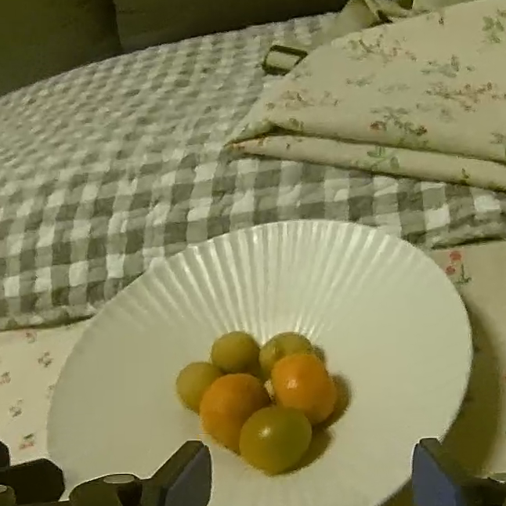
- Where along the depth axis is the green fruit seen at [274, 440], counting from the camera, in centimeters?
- About 24.5 cm from the camera.
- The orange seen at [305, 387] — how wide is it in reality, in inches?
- About 1.3 in, judging by the image.
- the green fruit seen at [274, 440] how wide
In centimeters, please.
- roughly 3.0 cm
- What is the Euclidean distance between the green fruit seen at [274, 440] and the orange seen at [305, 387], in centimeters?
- Just about 3.0 cm.
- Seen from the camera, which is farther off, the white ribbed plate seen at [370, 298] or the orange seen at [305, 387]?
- The white ribbed plate is more distant.
